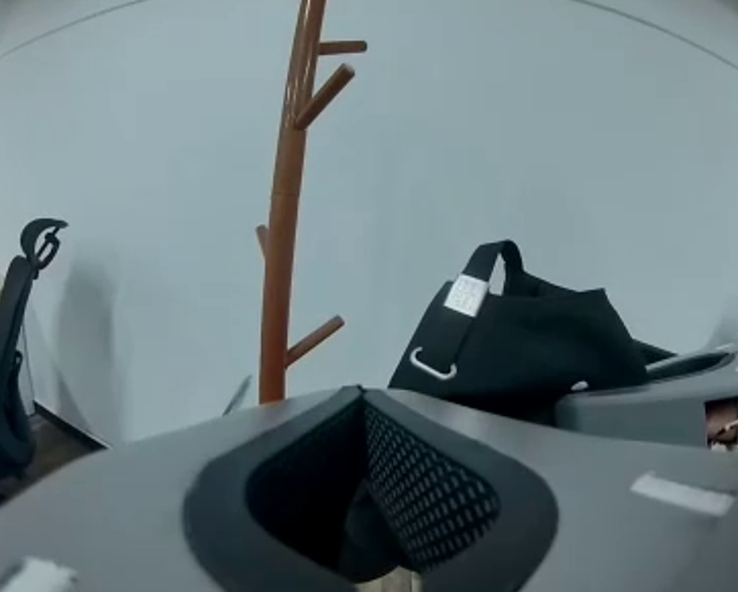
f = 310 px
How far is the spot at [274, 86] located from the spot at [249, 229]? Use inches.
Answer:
19.7 in
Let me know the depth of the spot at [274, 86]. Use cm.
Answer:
85.9 cm
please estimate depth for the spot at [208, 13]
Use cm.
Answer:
81.0 cm
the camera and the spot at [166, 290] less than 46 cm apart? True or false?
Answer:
False
